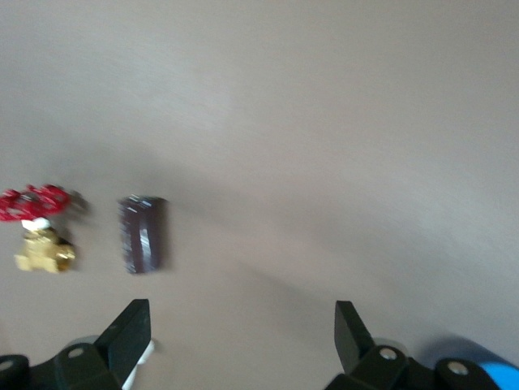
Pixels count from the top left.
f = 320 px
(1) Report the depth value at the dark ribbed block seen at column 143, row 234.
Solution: 25.5 cm
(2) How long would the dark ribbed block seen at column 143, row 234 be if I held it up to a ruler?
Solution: 6.3 cm
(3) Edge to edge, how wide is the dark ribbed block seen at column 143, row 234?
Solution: 3.5 cm
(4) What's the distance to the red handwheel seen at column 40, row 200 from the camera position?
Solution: 24.9 cm
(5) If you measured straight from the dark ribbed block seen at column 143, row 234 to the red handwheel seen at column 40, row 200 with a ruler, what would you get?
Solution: 8.5 cm
